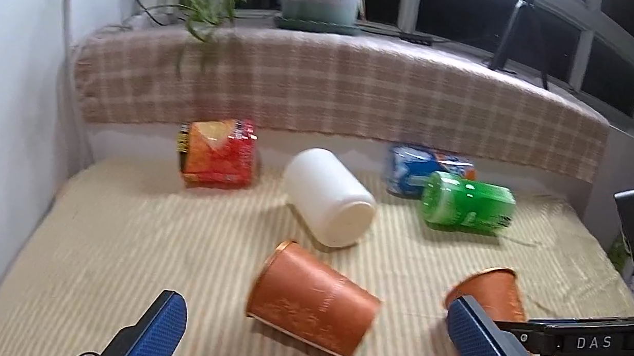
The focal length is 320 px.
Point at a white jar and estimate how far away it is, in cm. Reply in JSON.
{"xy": [331, 205], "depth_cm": 30.0}
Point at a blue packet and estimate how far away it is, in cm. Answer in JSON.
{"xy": [416, 169], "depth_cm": 40.5}
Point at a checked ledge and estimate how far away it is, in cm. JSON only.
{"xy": [339, 87], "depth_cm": 39.5}
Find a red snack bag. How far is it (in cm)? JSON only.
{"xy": [220, 154], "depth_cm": 36.9}
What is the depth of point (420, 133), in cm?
43.1
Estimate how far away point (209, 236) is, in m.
0.329
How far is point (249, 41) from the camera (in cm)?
36.0
